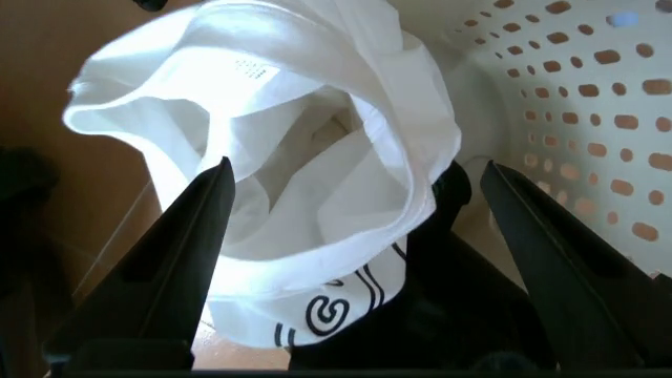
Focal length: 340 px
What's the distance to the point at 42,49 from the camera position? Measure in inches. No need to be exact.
around 19 in
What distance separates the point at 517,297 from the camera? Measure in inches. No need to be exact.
around 12 in
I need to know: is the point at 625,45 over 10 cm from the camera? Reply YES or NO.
YES
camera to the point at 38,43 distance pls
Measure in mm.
around 472 mm
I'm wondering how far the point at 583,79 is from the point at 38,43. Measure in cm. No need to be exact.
around 69 cm
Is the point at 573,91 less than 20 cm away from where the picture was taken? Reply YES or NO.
NO
